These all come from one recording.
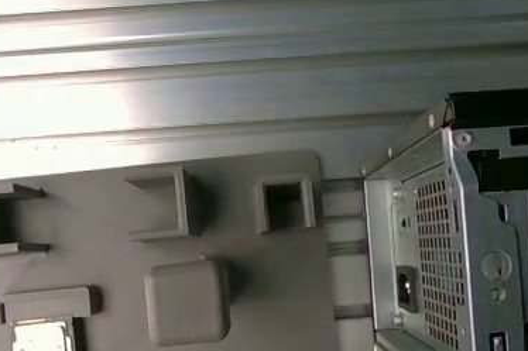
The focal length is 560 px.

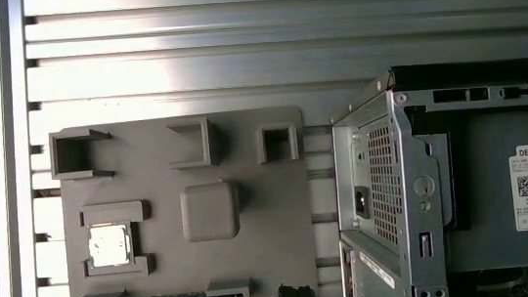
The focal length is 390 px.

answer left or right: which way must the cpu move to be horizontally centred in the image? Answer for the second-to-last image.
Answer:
Right.
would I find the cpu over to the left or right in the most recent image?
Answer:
Left.
